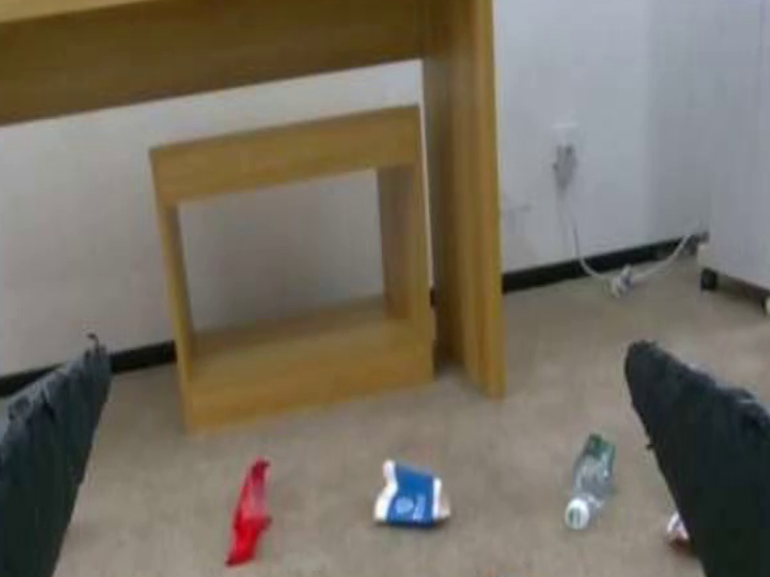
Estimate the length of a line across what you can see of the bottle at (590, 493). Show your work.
Physical span ≈ 13.8 cm
Opposite edges: (584, 527), (602, 439)
Span in the image = √((602 − 584)² + (527 − 439)²) = 90 px
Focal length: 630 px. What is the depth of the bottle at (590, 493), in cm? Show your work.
Distance = focal length × physical span / span in the image = 630 × 13.8 / 90 = 96.6 cm
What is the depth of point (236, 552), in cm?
97.9
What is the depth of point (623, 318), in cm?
164.2
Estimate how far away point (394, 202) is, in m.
1.56
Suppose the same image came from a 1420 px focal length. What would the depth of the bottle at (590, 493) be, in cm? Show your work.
Distance = focal length × physical span / span in the image = 1420 × 13.8 / 90 = 217.7 cm
